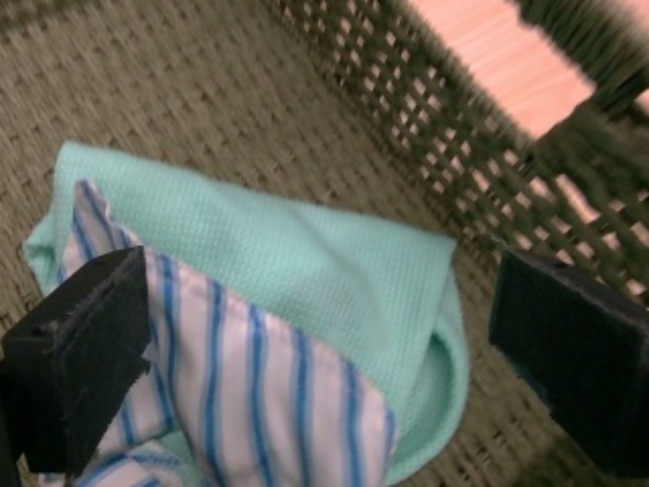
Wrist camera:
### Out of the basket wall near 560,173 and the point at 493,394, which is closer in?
basket wall near 560,173

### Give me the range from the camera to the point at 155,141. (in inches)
7.9

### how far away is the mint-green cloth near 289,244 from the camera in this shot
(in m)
0.162

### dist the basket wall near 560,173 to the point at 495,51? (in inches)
5.6

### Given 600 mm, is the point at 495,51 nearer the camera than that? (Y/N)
Y

